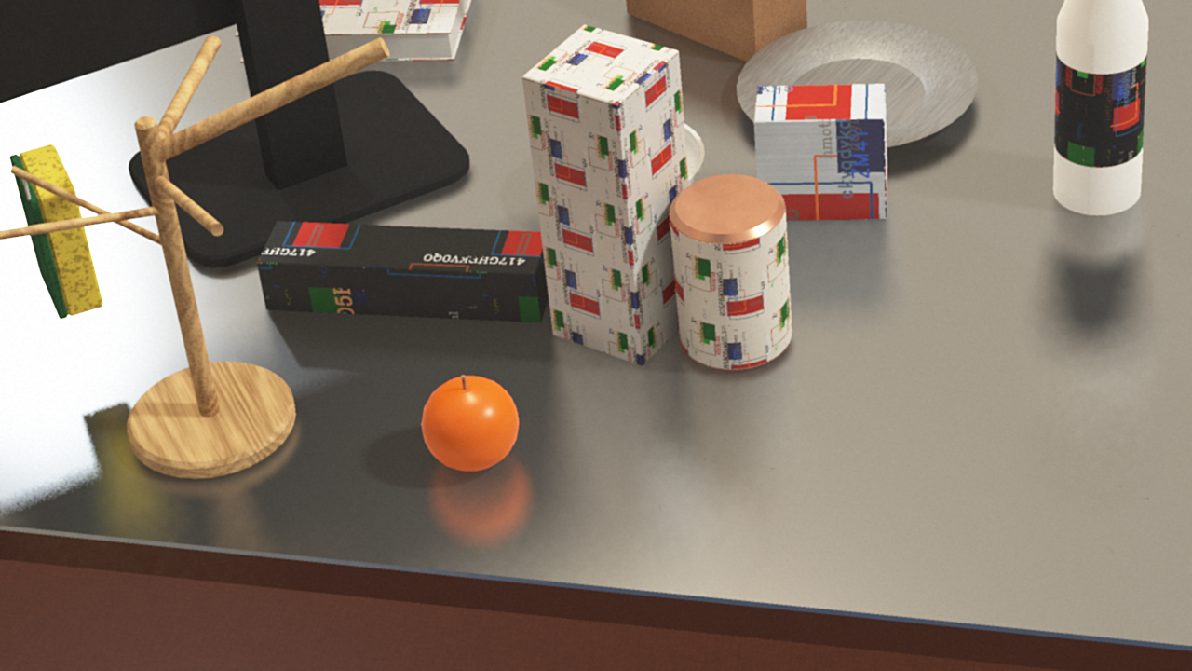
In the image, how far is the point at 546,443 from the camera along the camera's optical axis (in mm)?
1713

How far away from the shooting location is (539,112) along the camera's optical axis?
66.36 inches

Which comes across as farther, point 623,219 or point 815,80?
point 815,80

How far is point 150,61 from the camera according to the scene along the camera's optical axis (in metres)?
2.129

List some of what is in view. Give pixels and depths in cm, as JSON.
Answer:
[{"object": "plate", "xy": [872, 55], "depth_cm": 203.4}, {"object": "box", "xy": [824, 149], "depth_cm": 184.2}]

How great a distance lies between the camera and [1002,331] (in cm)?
176.3

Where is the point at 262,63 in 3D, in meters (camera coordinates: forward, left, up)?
(1.887, 0.234, 0.191)

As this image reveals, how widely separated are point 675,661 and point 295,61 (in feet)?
3.344

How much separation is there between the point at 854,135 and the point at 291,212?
1.337 ft

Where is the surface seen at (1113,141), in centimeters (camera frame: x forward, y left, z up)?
(181.9, -35.0, 13.1)

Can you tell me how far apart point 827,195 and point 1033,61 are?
252mm

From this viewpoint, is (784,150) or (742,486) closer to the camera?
(742,486)

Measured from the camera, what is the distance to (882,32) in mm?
2046

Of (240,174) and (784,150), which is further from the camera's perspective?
(240,174)

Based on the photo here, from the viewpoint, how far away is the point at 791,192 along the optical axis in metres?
1.867

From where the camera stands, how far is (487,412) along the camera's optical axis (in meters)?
1.664

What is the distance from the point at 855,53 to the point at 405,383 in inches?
19.00

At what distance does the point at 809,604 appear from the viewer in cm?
157.5
